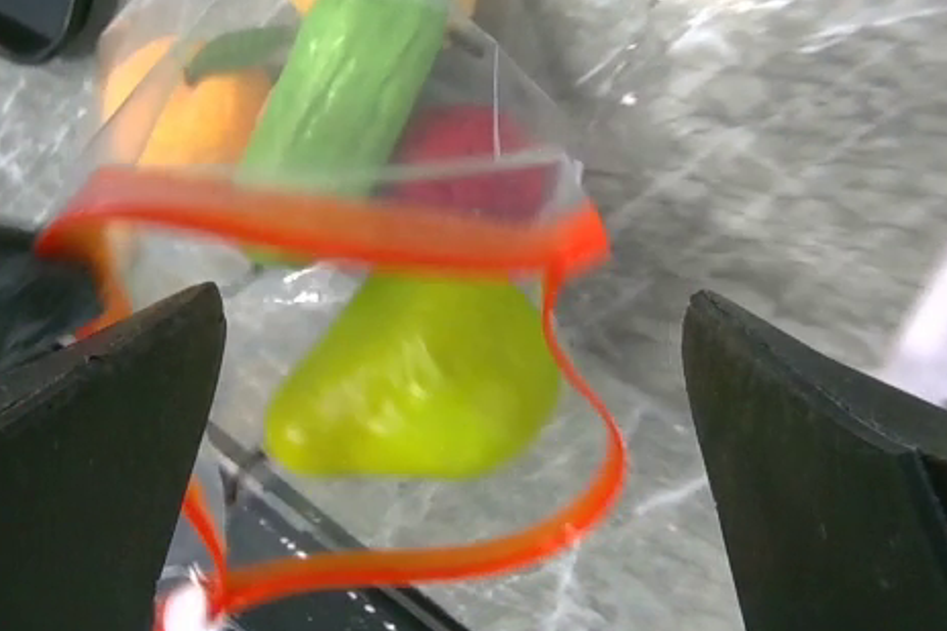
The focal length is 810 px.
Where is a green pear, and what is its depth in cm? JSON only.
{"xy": [429, 380], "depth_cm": 22.9}
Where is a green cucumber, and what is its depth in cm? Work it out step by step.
Position in the image: (366, 47)
Opposite edges: (299, 32), (420, 87)
Apparent span = √((420 - 299)² + (87 - 32)²) = 133 px
Real span ≈ 4.4 cm
Distance from the camera = focal length × real span / apparent span = 810 × 4.4 / 133 = 26.8 cm
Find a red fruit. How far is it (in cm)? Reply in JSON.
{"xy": [456, 131], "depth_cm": 28.2}
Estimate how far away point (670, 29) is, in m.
0.315
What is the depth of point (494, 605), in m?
0.375
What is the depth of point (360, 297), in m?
0.254
